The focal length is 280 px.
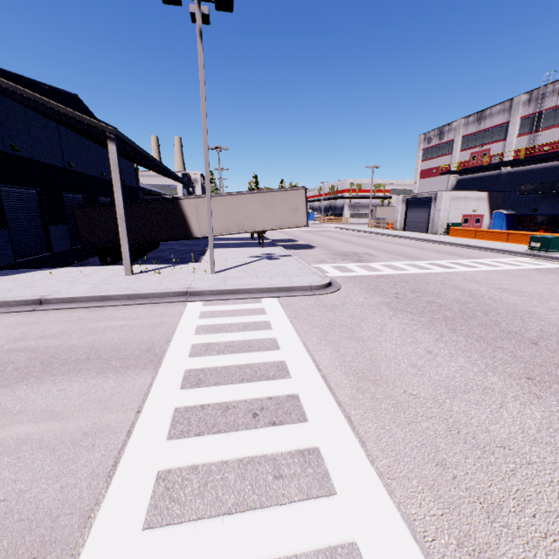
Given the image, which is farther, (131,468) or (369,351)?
(369,351)

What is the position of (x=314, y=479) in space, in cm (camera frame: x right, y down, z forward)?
(38, 217, 304)

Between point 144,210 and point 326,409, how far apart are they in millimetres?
18362

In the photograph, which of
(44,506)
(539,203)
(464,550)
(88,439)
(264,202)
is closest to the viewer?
(464,550)

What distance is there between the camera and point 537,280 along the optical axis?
11.9 metres

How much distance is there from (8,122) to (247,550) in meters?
19.1

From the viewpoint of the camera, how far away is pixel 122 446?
346cm

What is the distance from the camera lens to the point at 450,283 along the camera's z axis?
11.4m

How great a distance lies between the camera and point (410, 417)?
3.97 metres

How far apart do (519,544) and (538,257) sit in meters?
21.2

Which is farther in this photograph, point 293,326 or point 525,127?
point 525,127

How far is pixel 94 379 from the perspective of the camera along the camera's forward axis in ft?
15.8

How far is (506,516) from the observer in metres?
2.67

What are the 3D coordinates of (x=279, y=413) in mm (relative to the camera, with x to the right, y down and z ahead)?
(-6, 1934, 4031)

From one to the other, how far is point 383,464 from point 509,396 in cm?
271

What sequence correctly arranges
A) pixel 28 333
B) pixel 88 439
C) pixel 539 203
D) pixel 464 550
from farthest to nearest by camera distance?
pixel 539 203 → pixel 28 333 → pixel 88 439 → pixel 464 550

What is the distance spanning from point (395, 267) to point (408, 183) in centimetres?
7134

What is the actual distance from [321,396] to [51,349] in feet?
18.5

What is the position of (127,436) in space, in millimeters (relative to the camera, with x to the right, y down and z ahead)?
(-1961, 2029, 3617)

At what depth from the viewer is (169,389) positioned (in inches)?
179

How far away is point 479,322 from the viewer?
7.37 m

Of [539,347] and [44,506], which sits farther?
[539,347]

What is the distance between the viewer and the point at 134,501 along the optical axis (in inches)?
110
